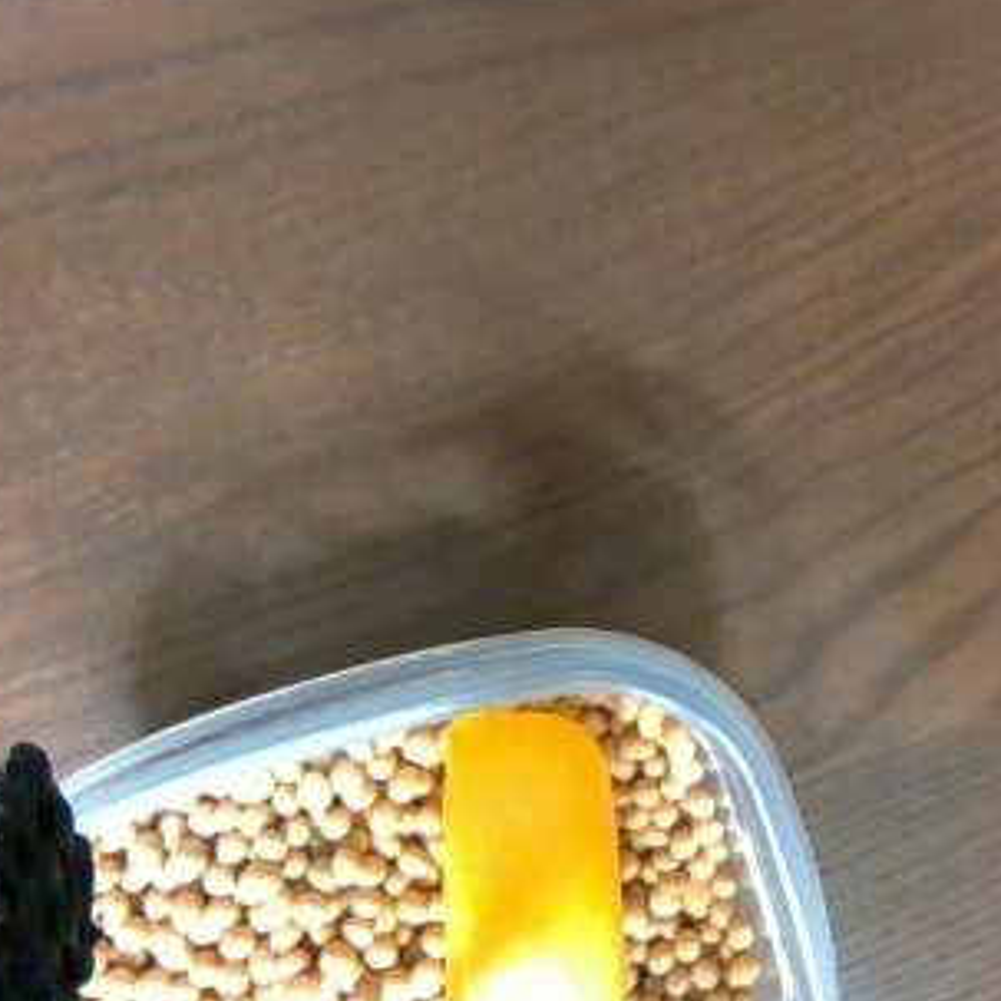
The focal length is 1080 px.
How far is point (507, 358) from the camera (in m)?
0.268
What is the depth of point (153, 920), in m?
0.208
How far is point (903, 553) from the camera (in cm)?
27.9
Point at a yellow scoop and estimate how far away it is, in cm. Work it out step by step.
Position in the image: (536, 949)
Opposite edges: (444, 873), (616, 873)
Size in the image = 616 - 444 = 172 px
Physical size ≈ 3.0 cm
Depth = focal length × physical size / size in the image = 1080 × 3.0 / 172 = 18.8 cm
